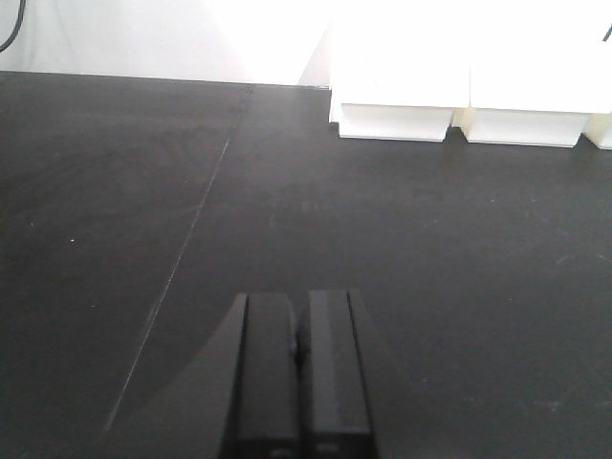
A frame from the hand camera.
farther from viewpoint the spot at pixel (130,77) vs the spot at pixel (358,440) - the spot at pixel (130,77)
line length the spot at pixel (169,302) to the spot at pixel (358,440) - 0.280 m
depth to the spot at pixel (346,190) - 0.472 m
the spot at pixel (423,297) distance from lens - 0.345 m
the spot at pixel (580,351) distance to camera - 0.311 m
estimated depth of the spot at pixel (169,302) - 0.332 m
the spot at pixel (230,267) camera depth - 0.366 m
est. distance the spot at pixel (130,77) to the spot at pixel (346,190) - 0.449 m
